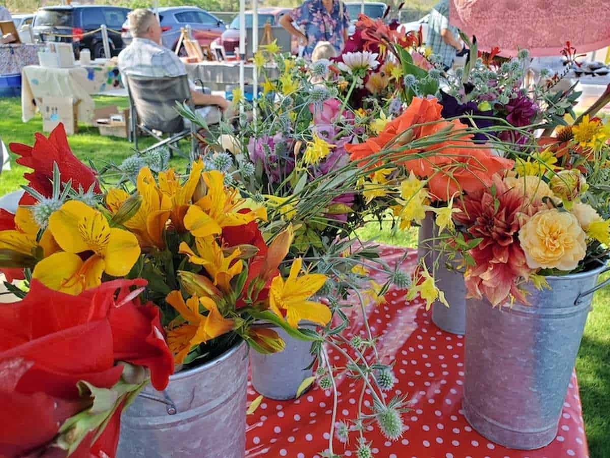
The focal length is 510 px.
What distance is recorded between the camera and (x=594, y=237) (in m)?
0.46

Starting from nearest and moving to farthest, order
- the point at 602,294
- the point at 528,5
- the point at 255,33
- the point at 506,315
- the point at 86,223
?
the point at 86,223, the point at 506,315, the point at 528,5, the point at 602,294, the point at 255,33

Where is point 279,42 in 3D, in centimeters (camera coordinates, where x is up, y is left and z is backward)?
(235, 32, -643)

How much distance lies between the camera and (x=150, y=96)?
10.5 ft

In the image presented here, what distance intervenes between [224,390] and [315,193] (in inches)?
6.0

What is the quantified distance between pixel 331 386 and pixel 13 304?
1.52 feet

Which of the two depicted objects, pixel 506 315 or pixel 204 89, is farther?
pixel 204 89

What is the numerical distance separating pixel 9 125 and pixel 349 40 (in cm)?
466

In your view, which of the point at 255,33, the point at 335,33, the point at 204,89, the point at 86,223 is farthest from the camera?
the point at 204,89

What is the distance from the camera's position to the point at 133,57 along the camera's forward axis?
124 inches

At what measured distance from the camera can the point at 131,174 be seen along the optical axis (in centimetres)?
35

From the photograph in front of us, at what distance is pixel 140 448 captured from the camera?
1.12 feet

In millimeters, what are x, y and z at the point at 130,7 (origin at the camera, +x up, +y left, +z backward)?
(4409, 3485, -10180)

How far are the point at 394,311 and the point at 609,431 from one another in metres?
0.83

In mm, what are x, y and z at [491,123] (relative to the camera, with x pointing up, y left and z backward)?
(119, -213, -581)

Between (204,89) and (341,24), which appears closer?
(341,24)

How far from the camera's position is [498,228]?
45cm

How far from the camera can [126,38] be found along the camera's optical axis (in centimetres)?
870

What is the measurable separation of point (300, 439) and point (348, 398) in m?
0.09

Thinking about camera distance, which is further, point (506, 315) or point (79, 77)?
point (79, 77)

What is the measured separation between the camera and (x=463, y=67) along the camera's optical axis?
0.67 m

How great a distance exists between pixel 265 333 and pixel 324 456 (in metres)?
0.09

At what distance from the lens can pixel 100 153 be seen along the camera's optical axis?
3648 millimetres
